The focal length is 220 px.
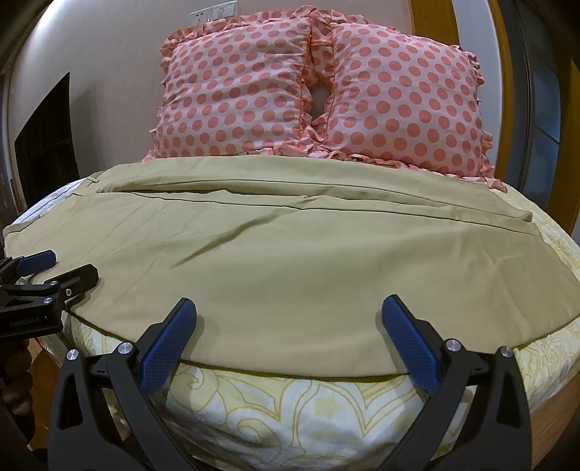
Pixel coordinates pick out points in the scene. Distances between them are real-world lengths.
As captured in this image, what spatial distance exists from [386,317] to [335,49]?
22.56 inches

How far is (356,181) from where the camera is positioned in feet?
0.86

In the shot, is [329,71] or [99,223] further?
[329,71]

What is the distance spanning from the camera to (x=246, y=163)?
35.4 cm

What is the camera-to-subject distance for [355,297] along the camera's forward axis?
0.11m

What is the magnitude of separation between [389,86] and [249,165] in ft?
1.04

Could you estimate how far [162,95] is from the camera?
53.9 cm

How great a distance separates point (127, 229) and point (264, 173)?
0.678 feet

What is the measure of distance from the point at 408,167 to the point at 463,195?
0.16 meters

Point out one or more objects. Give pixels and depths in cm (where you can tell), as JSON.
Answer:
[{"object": "wooden-framed window", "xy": [544, 108]}, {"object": "yellow floral bedsheet", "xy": [290, 409], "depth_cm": 6.9}]

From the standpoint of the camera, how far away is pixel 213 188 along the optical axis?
0.26 m

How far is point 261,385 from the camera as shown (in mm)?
78

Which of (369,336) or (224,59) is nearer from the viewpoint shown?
(369,336)

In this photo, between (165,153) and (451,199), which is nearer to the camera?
(451,199)

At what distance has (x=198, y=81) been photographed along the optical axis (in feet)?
1.40

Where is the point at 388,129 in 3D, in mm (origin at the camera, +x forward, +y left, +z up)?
(366, -191, 209)

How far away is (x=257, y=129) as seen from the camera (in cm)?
43.8

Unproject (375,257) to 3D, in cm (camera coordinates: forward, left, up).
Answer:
(13.5, -5.4, -1.3)
